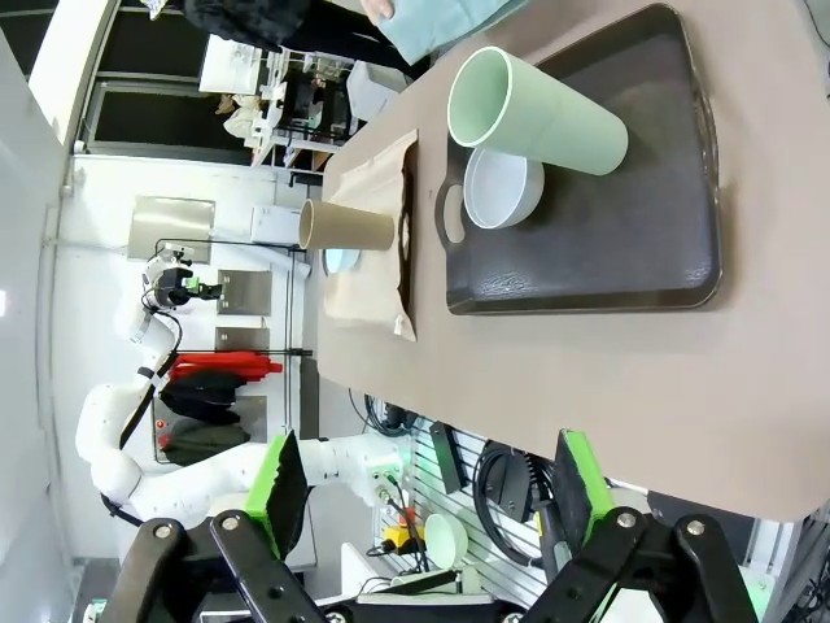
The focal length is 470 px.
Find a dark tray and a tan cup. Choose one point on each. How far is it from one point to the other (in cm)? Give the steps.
Dark tray: pixel (627, 239), depth ≈ 40.7 cm
Tan cup: pixel (330, 226), depth ≈ 76.2 cm
Difference across the image ≈ 35.2 cm
Depth difference = 76.2 − 40.7 = 35.5 cm
Straight-line distance = √(difference across the image² + depth difference²) = √(35.2² + 35.5²) = 50.0 cm
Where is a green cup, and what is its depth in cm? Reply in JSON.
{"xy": [509, 107], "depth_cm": 31.5}
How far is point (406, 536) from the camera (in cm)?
97.1
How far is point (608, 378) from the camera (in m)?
0.43
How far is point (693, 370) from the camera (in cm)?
34.9
